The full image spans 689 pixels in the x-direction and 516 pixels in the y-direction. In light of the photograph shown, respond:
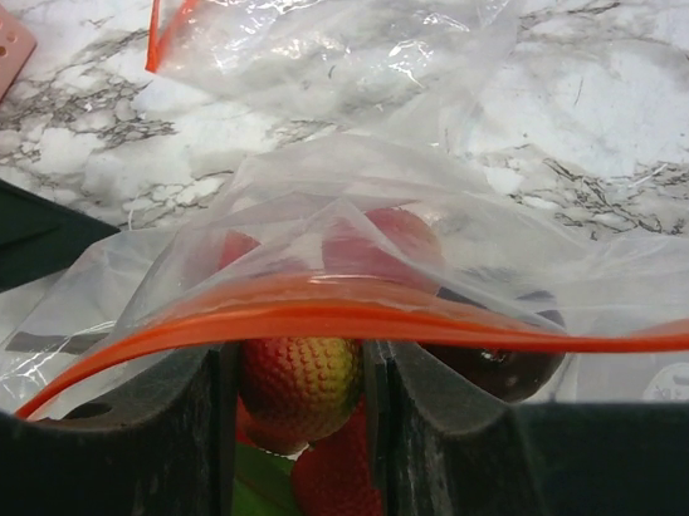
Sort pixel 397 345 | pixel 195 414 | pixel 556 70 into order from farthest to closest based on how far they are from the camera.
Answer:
1. pixel 556 70
2. pixel 397 345
3. pixel 195 414

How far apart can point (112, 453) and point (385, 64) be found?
0.333 metres

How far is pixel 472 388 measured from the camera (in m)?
0.082

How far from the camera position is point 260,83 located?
1.170ft

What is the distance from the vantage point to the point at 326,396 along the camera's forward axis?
0.404ft

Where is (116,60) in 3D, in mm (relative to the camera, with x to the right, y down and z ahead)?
(-189, -163, 397)

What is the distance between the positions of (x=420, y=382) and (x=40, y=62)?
47.4 centimetres

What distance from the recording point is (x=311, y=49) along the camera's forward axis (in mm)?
355

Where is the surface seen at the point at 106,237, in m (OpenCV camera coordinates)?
(-0.143, -0.012, 0.292)

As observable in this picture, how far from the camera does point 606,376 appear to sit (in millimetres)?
252

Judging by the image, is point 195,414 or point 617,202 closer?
point 195,414

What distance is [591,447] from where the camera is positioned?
0.033 metres

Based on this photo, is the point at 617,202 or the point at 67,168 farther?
the point at 67,168

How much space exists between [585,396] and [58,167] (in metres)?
0.393

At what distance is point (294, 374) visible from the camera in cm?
12.0

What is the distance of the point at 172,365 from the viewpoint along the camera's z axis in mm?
94

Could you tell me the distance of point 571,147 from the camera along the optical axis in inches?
11.50

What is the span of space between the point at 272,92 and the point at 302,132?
0.142 ft

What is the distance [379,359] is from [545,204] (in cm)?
22.3

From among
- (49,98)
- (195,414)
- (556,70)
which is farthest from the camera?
(49,98)

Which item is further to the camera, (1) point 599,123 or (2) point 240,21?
(2) point 240,21

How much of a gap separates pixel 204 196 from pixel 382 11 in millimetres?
183

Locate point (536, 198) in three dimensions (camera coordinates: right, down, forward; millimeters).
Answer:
(110, -34, 288)
